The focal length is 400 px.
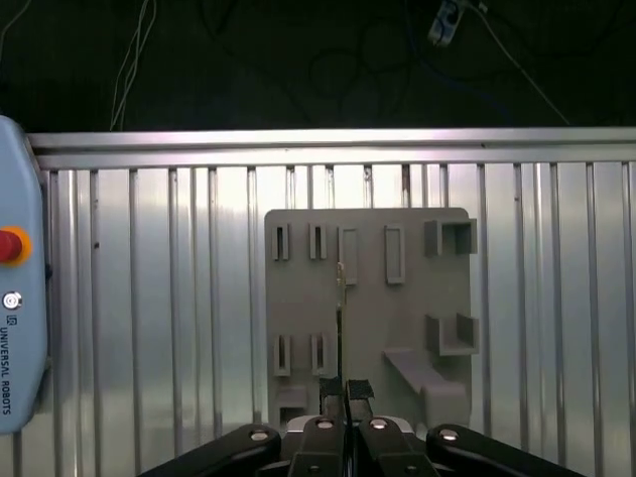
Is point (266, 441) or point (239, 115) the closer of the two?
point (266, 441)

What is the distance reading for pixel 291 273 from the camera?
0.399 meters

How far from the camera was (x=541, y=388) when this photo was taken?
41.3 cm

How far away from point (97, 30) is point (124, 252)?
3.845 feet

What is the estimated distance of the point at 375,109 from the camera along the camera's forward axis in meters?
1.244

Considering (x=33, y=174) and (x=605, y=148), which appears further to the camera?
(x=605, y=148)

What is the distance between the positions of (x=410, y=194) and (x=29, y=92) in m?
1.339

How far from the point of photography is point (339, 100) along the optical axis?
1.240 meters

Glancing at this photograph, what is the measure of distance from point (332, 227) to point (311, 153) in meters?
0.079

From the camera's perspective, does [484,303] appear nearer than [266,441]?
No

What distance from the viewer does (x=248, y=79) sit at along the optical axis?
1.233 metres

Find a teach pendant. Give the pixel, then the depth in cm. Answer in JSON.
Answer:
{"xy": [17, 319], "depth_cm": 36.2}

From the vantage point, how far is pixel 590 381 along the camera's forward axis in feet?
1.362

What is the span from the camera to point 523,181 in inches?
16.54

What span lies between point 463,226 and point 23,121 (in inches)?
54.54

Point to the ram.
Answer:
(340,319)

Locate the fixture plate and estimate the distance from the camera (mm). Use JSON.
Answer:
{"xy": [400, 300], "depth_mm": 402}

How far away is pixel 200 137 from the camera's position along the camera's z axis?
0.406 metres

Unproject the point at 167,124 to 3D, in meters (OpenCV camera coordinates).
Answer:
(-0.460, -0.349, 1.222)

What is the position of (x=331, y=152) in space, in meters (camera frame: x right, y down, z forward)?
(0.013, -0.088, 0.413)
